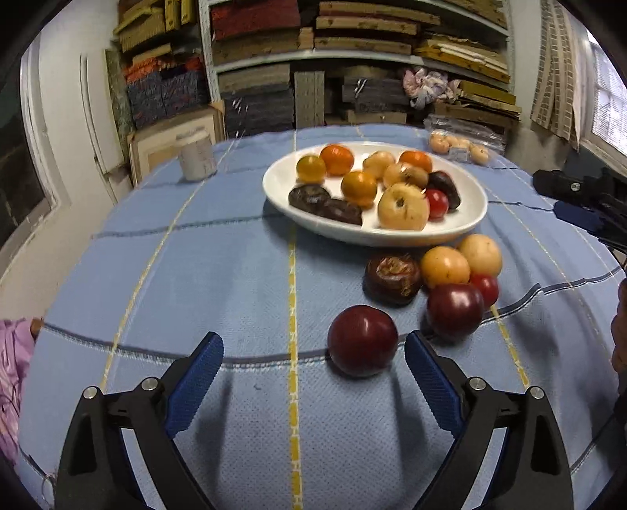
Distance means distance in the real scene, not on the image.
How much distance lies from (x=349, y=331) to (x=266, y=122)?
4.467 feet

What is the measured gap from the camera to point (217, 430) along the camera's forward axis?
0.352ft

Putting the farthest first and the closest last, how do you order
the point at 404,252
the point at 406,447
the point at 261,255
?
the point at 261,255
the point at 404,252
the point at 406,447

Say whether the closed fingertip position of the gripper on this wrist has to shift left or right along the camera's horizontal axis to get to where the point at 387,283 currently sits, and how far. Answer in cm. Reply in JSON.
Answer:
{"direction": "right", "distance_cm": 4.9}

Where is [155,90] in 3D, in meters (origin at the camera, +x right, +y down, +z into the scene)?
(-0.958, -1.066, 0.911)

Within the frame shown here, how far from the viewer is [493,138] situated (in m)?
0.340

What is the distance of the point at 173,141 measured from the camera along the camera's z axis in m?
1.030

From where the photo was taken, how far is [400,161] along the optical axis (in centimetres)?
28.0

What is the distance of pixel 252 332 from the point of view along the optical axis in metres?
0.157

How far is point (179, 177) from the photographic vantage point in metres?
0.396

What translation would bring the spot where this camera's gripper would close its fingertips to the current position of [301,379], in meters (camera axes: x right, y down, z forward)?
(-0.007, 0.032, 0.001)

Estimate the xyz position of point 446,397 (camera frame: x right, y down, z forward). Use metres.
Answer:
(0.046, 0.045, 0.066)

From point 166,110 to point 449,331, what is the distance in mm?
1644

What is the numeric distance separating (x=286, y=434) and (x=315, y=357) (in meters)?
0.052

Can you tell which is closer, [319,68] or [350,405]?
[350,405]

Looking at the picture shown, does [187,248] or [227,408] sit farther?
[187,248]

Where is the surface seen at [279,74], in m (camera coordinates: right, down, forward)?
(-0.185, -1.023, 0.970)

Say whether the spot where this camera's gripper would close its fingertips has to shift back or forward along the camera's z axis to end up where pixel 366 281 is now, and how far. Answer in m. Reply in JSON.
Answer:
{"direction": "forward", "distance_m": 0.040}

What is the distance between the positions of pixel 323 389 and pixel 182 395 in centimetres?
8.3

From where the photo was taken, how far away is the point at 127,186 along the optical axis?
1109 mm

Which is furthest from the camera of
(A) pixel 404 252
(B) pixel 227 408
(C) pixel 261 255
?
(C) pixel 261 255

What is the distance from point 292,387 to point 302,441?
0.034 m

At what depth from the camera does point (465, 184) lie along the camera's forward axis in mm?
247

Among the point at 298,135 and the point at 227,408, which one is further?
the point at 298,135

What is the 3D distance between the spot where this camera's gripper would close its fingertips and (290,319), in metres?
0.036

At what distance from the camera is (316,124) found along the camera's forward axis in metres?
1.202

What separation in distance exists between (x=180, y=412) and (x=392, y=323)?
0.110 meters
